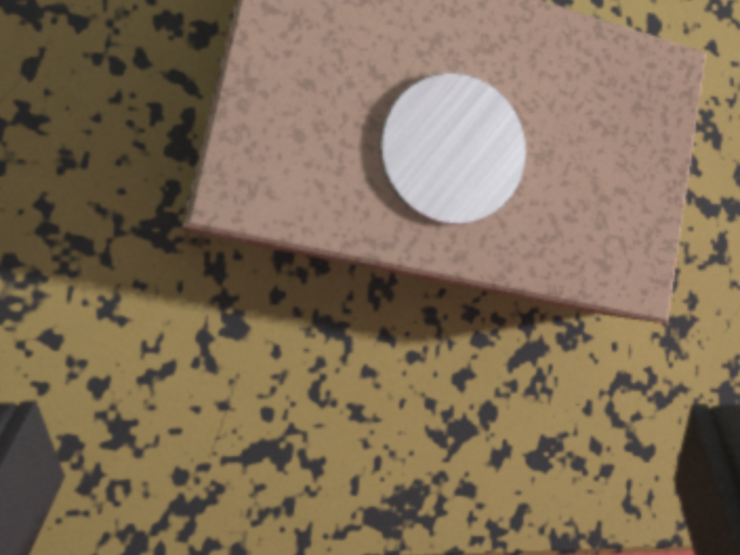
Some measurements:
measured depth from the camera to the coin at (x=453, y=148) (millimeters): 137
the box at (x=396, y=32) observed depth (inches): 5.4
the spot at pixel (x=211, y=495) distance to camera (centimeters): 15.8
